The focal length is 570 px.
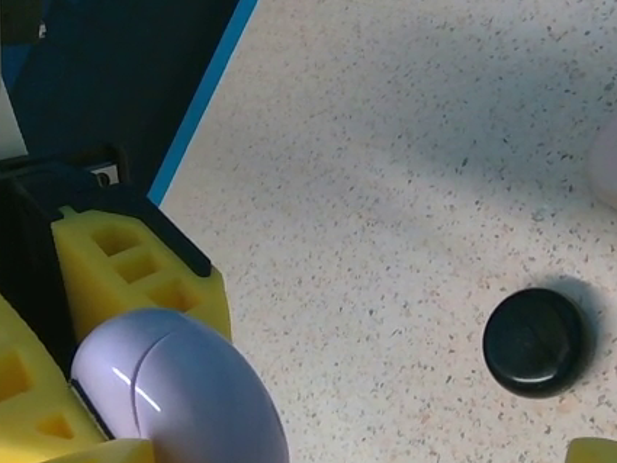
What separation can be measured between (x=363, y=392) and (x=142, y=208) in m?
0.21

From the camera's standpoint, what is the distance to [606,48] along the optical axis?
0.916 feet

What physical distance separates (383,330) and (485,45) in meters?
0.18

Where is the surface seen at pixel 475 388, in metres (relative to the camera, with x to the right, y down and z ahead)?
(0.082, 0.077, 0.271)

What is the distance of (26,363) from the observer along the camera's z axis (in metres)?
0.11

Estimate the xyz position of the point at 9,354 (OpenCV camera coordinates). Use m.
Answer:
(-0.056, 0.023, 0.109)

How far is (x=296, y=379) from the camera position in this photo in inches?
14.78

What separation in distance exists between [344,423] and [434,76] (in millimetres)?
228

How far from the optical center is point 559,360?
225 millimetres

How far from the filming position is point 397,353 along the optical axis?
31.7 cm

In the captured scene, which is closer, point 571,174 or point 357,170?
point 571,174

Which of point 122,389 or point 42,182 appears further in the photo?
point 42,182

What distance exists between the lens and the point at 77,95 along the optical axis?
658 millimetres

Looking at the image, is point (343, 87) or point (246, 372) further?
point (343, 87)

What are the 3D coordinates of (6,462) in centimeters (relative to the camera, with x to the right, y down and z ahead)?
(-5.1, 3.9, 9.7)

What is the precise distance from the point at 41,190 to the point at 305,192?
303mm

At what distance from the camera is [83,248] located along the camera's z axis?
135mm

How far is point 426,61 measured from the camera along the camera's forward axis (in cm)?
38.5

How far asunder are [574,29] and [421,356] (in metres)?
0.20

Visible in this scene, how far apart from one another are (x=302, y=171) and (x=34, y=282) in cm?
30.9

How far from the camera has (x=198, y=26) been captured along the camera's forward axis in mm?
699

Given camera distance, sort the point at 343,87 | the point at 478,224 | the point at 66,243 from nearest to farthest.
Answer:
the point at 66,243 → the point at 478,224 → the point at 343,87

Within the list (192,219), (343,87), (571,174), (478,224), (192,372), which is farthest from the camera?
(192,219)
